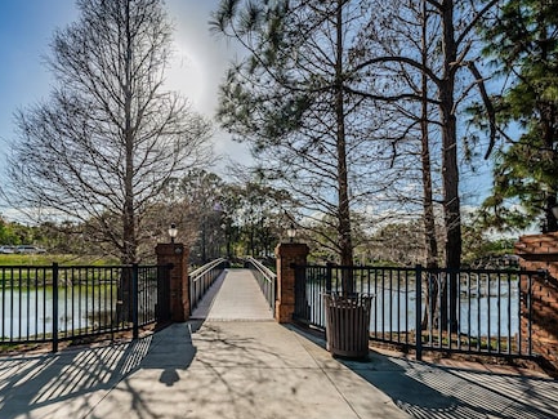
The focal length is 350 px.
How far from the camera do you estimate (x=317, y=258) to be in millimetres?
8937

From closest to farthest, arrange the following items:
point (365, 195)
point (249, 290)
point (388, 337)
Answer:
point (388, 337), point (365, 195), point (249, 290)

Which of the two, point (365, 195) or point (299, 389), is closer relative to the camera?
point (299, 389)

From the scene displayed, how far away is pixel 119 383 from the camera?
351cm

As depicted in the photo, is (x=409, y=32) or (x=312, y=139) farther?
(x=409, y=32)

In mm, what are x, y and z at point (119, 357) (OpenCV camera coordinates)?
(-2178, 2013, 4402)

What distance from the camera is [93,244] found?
27.0 feet

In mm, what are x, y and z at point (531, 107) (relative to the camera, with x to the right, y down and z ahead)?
(4226, -1715, 6671)

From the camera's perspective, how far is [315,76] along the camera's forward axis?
6.01 m

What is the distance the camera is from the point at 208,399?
325 cm

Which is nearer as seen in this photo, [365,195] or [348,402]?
[348,402]

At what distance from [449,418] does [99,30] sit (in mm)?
10010

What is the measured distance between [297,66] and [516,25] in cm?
346

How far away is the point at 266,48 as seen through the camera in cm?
600

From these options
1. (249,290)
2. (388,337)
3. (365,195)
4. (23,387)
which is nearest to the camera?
(23,387)

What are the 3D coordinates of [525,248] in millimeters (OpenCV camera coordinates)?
(3166, 522, 5033)

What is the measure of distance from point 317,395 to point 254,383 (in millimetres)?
680

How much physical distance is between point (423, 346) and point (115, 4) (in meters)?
9.87

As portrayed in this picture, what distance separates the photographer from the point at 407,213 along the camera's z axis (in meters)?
7.93

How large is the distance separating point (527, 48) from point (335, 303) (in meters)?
5.15

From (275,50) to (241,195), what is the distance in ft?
13.0

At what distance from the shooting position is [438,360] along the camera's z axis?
16.4 feet

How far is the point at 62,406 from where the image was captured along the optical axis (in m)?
2.90
